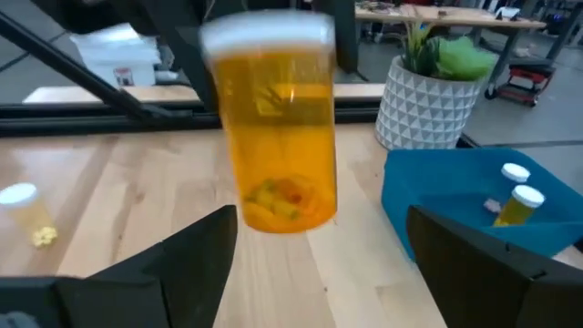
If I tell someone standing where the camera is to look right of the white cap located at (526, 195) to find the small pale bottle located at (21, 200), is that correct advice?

no

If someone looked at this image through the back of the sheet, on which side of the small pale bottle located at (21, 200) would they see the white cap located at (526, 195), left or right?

left

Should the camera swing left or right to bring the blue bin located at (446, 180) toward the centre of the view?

right

